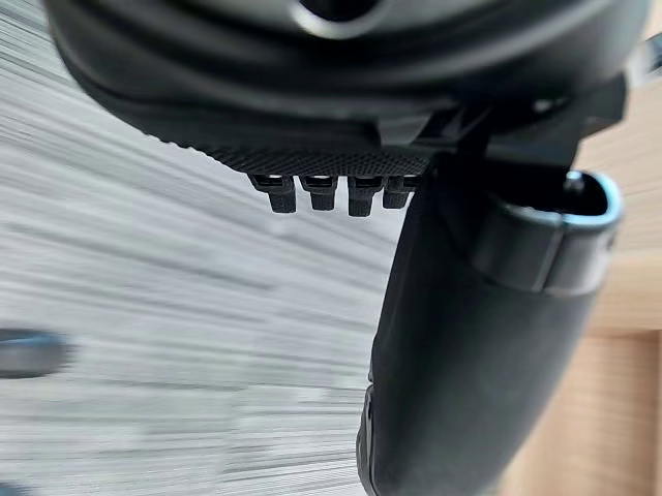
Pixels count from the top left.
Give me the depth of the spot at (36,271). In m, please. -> About 0.484 m.
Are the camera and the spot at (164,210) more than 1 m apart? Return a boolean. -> False
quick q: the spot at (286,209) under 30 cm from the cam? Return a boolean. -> True
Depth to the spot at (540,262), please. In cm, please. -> About 4.4 cm.
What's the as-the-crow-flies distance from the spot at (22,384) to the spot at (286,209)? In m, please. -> About 0.594 m.
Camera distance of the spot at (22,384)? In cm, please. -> About 46.0 cm.
